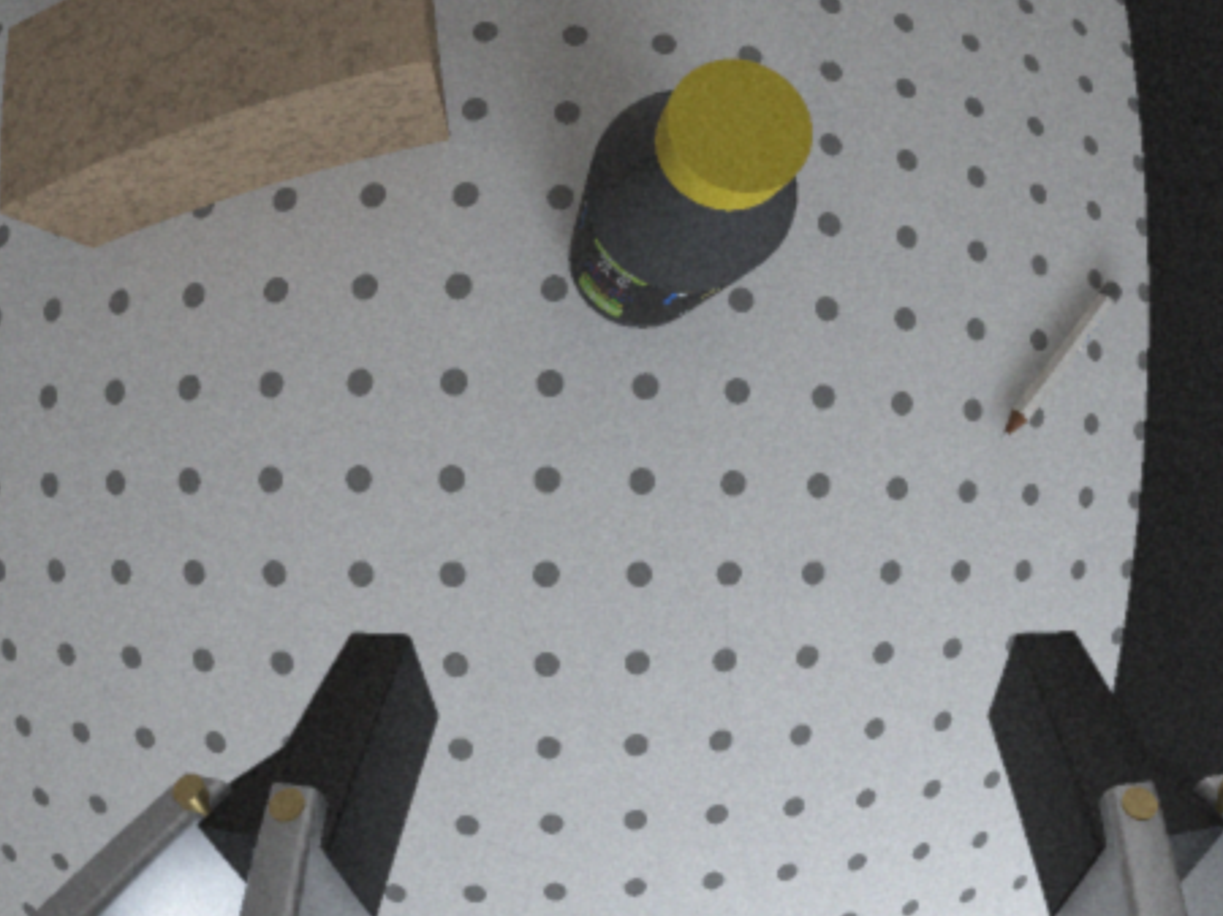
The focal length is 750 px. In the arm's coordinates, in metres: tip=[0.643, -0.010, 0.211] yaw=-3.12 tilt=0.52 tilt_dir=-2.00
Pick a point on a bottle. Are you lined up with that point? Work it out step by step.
Bottle: at (688, 191)
Where the gripper would land: (598, 522)
Error right in the picture: about 0.008 m
Error up in the picture: about 0.085 m
Picture right, in the arm's axes = (cos(yaw), sin(yaw)) = (cos(-3.12), sin(-3.12)) = (-1.000, -0.022)
Picture up, in the arm's axes = (-sin(yaw), cos(yaw)) = (0.022, -1.000)
Move = error right * picture right + error up * picture up = 0.008 * (-1.000, -0.022) + 0.085 * (0.022, -1.000) = (-0.006, -0.085) m
Goal = tip + move = (0.643, -0.010) + (-0.006, -0.085) = (0.637, -0.095) m
Length of the move = sqrt((-0.006)^2 + (-0.085)^2) = 0.085 m
Lined up (within 0.02 m)? 0.085 >= 0.02, so no
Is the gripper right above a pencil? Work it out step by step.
Pencil: at (1064, 357)
Where the gripper would land: (598, 522)
Error right in the picture: about 0.199 m
Error up in the picture: about 0.069 m
Picture right, in the arm's axes = (cos(yaw), sin(yaw)) = (cos(-3.12), sin(-3.12)) = (-1.000, -0.022)
Picture up, in the arm's axes = (-sin(yaw), cos(yaw)) = (0.022, -1.000)
Move = error right * picture right + error up * picture up = 0.199 * (-1.000, -0.022) + 0.069 * (0.022, -1.000) = (-0.197, -0.073) m
Goal = tip + move = (0.643, -0.010) + (-0.197, -0.073) = (0.446, -0.083) m
Length of the move = sqrt((-0.197)^2 + (-0.073)^2) = 0.210 m
Lined up (within 0.02 m)? 0.210 >= 0.02, so no
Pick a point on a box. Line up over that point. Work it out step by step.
Box: at (224, 72)
Where the gripper would land: (598, 522)
Error right in the picture: about -0.118 m
Error up in the picture: about 0.147 m
Picture right, in the arm's axes = (cos(yaw), sin(yaw)) = (cos(-3.12), sin(-3.12)) = (-1.000, -0.022)
Picture up, in the arm's axes = (-sin(yaw), cos(yaw)) = (0.022, -1.000)
Move = error right * picture right + error up * picture up = -0.118 * (-1.000, -0.022) + 0.147 * (0.022, -1.000) = (0.121, -0.144) m
Goal = tip + move = (0.643, -0.010) + (0.121, -0.144) = (0.764, -0.154) m
Length of the move = sqrt(0.121^2 + (-0.144)^2) = 0.188 m
Lined up before moving (within 0.02 m)? 0.188 >= 0.02, so no
